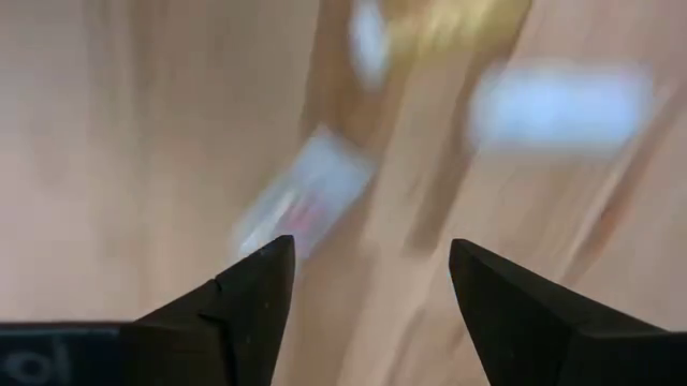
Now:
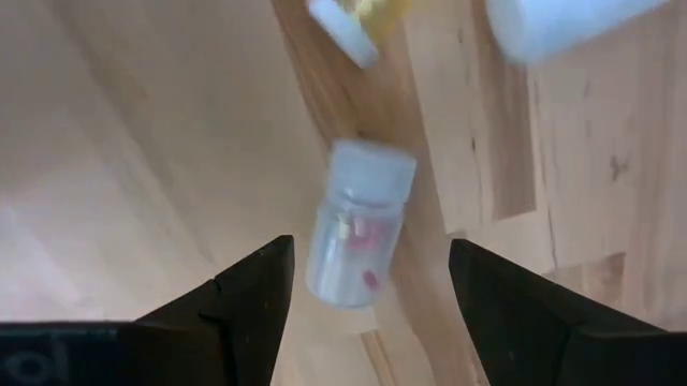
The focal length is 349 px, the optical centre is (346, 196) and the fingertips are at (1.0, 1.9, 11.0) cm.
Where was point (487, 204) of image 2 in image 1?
[404, 232]
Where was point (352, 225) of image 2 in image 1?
[297, 203]
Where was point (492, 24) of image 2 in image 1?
[472, 104]
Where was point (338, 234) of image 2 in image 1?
[280, 208]
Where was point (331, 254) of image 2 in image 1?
[266, 219]
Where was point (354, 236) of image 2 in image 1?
[294, 212]
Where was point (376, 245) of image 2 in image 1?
[310, 225]
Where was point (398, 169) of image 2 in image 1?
[357, 175]
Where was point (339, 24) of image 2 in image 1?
[370, 51]
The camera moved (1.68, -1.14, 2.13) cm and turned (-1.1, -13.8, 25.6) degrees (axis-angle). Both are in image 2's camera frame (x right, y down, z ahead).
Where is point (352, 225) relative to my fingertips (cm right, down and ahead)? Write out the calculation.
Match in image 1: (297, 203)
Lens distortion: small
With the camera's turn undone = (297, 203) rotated by (1.1, 13.8, -25.6) degrees = (385, 198)
Parallax in x = 385 − 352 = 33 px
Pixels from centre = 385 − 346 = 39 px
Depth = (focal length × move right − pixels from centre × move ahead) / parallax = (349 × 1.68 − 39 × 2.13) / 33 = (586.32 − 83.07) / 33 = 503.25 / 33 = 15.2 cm
Right of the camera = (x − centre x) × depth / focal length = (352 − 346) × 15.2 / 349 = 0.3 cm
Down from the camera = (y − centre y) × depth / focal length = (225 − 196) × 15.2 / 349 = 1.3 cm
From the fingertips = (right, down, depth) − fingertips = (0.3, 1.3, 15.2) − (1.0, 1.9, 11.0) = (-0.7, -0.6, 4.2) cm
If I closed now, would that point be between the fingertips? no
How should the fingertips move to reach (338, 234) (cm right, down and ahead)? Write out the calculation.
Match in image 1: (280, 208)
Lens distortion: small
With the camera's turn undone = (280, 208) rotated by (1.1, 13.8, -25.6) degrees = (372, 210)
Parallax in x = 372 − 338 = 34 px
Pixels from centre = 372 − 346 = 26 px
Depth = (focal length × move right − pixels from centre × move ahead) / parallax = (349 × 1.68 − 26 × 2.13) / 34 = (586.32 − 55.38) / 34 = 530.94 / 34 = 15.6 cm
Right of the camera = (x − centre x) × depth / focal length = (338 − 346) × 15.6 / 349 = -0.4 cm
Down from the camera = (y − centre y) × depth / focal length = (234 − 196) × 15.6 / 349 = 1.7 cm
From the fingertips = (right, down, depth) − fingertips = (-0.4, 1.7, 15.6) − (1.0, 1.9, 11.0) = (-1.4, -0.2, 4.6) cm
If I closed now, would that point be between the fingertips? no
